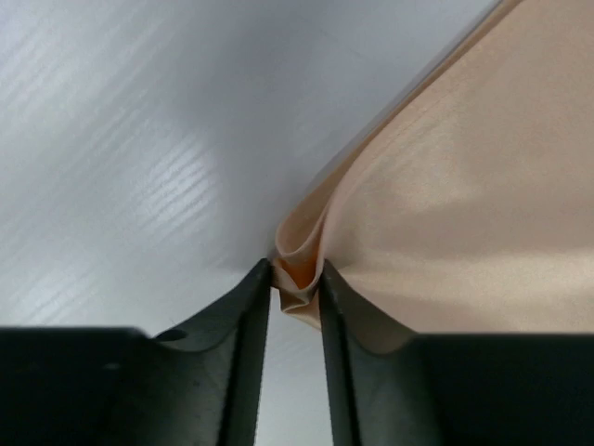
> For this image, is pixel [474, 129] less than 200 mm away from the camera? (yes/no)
yes
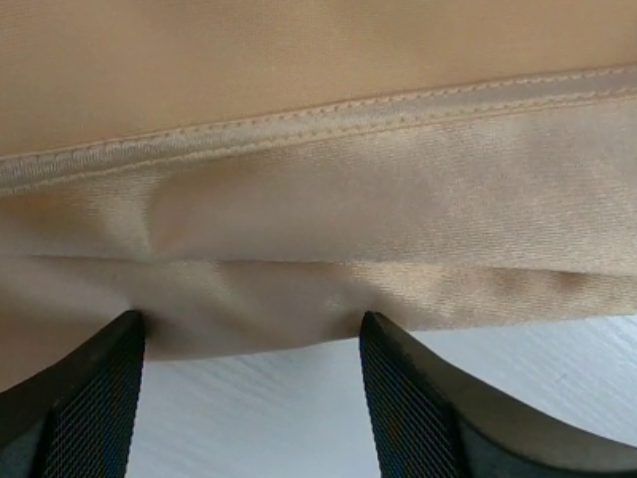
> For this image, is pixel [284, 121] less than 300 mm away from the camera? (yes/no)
yes
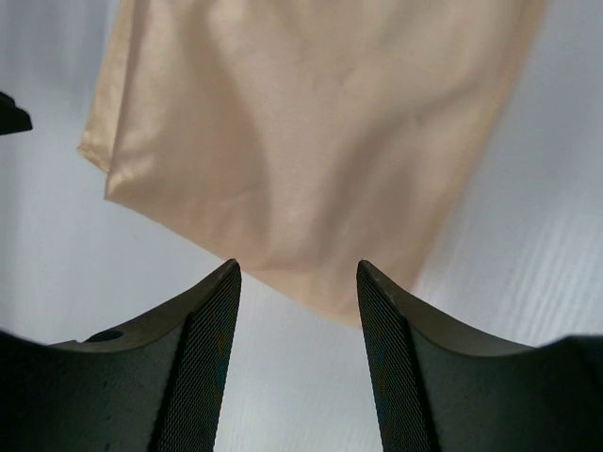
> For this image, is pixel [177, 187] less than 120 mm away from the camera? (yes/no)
no
